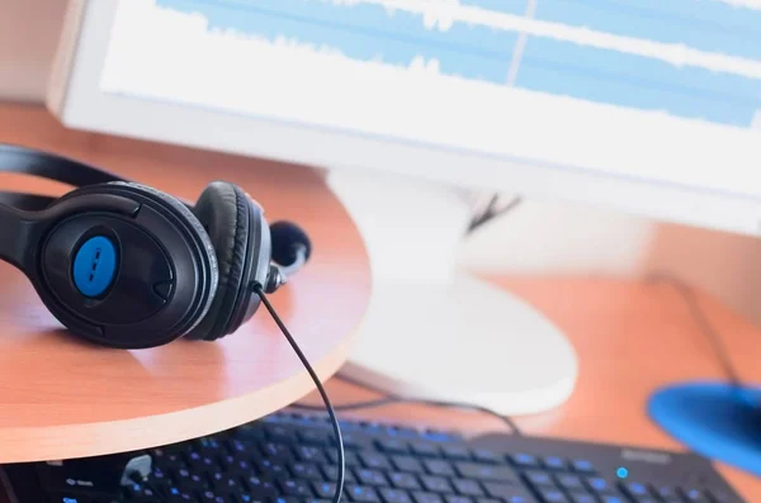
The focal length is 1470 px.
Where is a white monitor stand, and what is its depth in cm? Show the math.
Position in the image: (443, 308)
Endpoints: (336, 171), (526, 412)
Size in the image = √((526 - 336)² + (412 - 171)²) = 307 px
True size ≈ 24.6 cm
Depth = focal length · true size / size in the image = 1470 · 24.6 / 307 = 117.8 cm
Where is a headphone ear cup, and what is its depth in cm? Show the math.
Position in the image: (230, 255)
Endpoints: (225, 335), (227, 183)
Size in the image = √((227 - 225)² + (335 - 183)²) = 152 px
True size ≈ 8.5 cm
Depth = focal length · true size / size in the image = 1470 · 8.5 / 152 = 82.2 cm
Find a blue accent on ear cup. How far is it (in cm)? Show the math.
Position in the image: (95, 266)
Endpoints: (88, 295), (102, 236)
Size in the image = √((102 - 88)² + (295 - 236)²) = 61 px
True size ≈ 3.3 cm
Depth = focal length · true size / size in the image = 1470 · 3.3 / 61 = 79.5 cm
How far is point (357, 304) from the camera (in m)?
0.951
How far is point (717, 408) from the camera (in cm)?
124.5
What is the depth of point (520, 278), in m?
1.447
